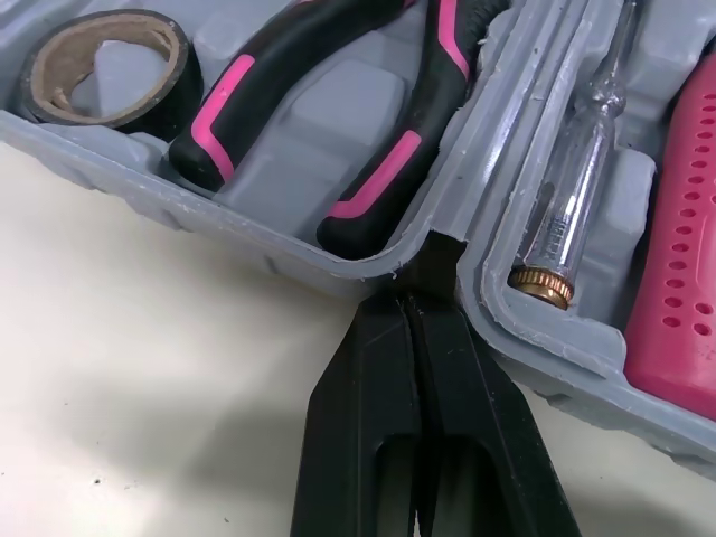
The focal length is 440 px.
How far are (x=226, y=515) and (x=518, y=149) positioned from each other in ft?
0.32

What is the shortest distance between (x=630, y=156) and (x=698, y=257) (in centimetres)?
3.2

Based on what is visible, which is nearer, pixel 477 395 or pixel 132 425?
pixel 477 395

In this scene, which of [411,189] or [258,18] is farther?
[258,18]

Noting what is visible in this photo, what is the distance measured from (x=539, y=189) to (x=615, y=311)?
0.03 metres

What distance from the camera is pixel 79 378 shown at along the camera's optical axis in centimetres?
9.2

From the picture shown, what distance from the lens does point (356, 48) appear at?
0.12 metres

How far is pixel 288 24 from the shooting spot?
11.4cm

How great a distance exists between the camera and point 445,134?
0.10m

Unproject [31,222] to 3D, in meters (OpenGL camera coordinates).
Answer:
(-0.078, 0.010, -0.103)

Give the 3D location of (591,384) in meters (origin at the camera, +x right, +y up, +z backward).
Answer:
(0.040, -0.021, -0.076)

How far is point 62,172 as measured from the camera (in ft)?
0.34

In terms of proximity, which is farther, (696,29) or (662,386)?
(696,29)

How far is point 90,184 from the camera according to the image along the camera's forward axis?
0.10 metres

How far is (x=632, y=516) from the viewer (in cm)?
8.5

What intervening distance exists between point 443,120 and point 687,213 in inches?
2.27

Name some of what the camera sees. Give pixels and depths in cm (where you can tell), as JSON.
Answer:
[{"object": "tape roll", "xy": [107, 66], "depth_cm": 11.3}, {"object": "clear tester screwdriver", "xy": [576, 191]}, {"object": "pliers", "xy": [385, 179], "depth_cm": 9.4}]

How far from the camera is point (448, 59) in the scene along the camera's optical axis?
11.1 cm
